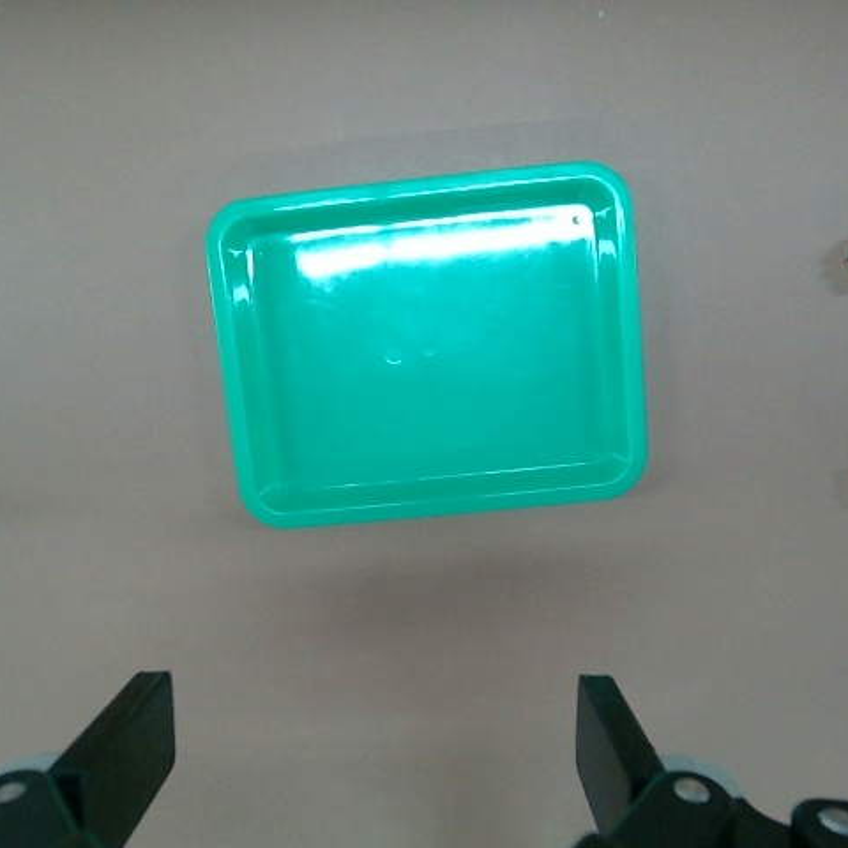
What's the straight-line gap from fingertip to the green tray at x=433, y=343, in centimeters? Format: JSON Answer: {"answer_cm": 42.7}
